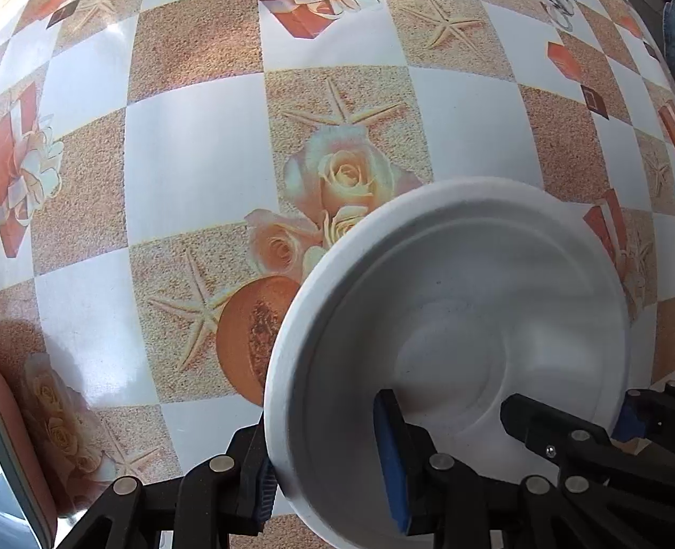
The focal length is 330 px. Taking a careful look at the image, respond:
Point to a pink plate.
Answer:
(15, 426)

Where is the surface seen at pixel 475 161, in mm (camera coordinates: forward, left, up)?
(131, -60, 51)

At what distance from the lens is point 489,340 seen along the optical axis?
4.53 inches

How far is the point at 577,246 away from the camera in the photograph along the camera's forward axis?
0.282 feet

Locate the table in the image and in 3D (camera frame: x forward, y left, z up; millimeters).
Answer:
[199, 167], at (118, 54, 43)

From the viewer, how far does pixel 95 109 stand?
0.363ft

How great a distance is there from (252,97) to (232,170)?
34 mm

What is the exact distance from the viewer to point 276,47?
12.0 centimetres

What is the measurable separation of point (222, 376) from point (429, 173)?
117 millimetres

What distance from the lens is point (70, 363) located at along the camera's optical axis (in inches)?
4.36

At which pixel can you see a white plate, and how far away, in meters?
(465, 306), 0.112 meters

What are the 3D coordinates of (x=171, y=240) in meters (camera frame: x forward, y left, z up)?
(0.117, 0.064, 0.015)

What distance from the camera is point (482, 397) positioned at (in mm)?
116

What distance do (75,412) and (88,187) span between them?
0.105 m

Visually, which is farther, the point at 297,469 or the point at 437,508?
the point at 297,469

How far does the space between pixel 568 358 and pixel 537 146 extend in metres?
0.103

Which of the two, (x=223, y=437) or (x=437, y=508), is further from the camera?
(x=223, y=437)

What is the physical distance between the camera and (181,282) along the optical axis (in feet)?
0.387

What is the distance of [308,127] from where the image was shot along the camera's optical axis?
4.83 inches

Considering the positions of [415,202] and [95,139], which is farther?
[95,139]
